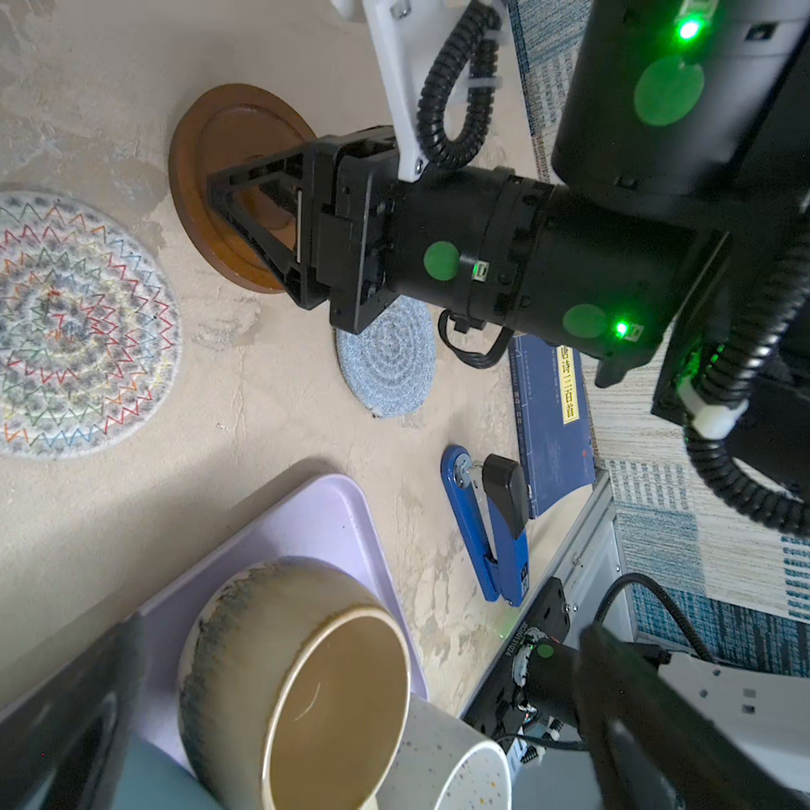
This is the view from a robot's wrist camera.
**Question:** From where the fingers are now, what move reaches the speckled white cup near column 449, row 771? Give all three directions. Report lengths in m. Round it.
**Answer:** Right: 0.04 m, down: 0.17 m and forward: 0.06 m.

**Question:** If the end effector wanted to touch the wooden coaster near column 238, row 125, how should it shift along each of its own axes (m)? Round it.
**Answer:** Left: 0.07 m, up: 0.10 m and forward: 0.22 m.

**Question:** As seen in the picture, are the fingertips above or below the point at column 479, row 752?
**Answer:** Above.

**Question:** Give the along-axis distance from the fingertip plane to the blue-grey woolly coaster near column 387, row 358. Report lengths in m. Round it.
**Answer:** 0.24 m.

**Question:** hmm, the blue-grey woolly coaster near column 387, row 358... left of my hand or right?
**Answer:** Right.

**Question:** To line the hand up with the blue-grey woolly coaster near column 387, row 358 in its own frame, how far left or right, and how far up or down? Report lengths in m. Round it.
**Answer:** Right: 0.02 m and down: 0.04 m.

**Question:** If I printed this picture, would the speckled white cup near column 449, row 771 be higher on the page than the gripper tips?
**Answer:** No.

